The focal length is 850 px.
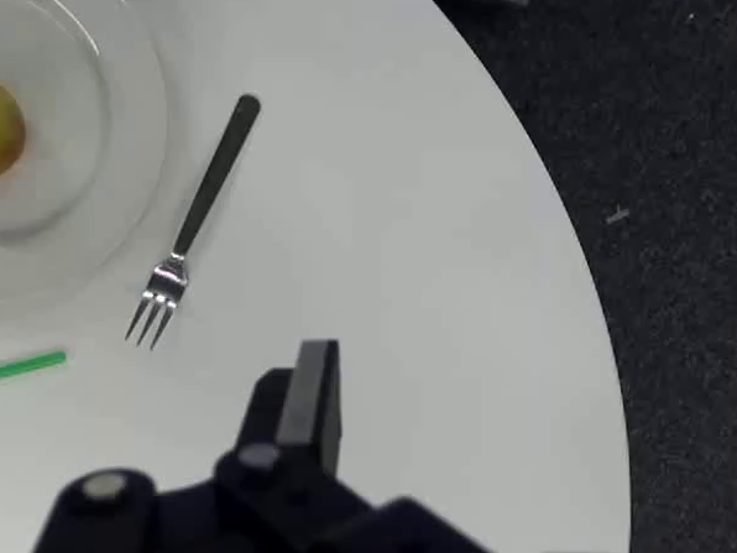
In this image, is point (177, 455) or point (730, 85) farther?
point (730, 85)

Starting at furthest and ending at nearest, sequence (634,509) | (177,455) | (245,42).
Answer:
(634,509)
(177,455)
(245,42)

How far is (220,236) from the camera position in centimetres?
59.8

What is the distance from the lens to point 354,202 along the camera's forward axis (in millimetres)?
594

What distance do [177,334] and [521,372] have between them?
251 mm

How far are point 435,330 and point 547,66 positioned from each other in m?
0.812

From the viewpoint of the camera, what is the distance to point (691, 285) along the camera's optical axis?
1365 millimetres

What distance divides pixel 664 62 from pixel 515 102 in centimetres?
24.2

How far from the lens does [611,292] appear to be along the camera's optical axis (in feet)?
4.483

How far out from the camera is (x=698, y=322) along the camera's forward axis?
54.22 inches

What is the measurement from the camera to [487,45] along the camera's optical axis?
129.5cm

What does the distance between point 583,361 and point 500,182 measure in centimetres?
14.7

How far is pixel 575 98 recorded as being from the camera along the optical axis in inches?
51.58

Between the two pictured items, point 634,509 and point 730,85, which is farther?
point 634,509

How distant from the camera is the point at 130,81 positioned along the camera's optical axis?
1.836 ft

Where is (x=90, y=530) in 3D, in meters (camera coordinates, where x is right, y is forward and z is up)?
(-0.033, 0.103, -0.030)

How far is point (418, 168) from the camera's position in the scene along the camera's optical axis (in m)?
0.589

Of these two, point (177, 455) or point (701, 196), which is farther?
point (701, 196)

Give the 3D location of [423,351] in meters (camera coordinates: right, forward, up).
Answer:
(0.041, 0.616, -0.055)

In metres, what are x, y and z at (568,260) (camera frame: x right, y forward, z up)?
(0.144, 0.604, 0.012)

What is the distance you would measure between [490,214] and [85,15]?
30.0cm

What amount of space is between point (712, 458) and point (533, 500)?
920 millimetres

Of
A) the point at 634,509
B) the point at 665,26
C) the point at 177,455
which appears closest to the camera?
the point at 177,455
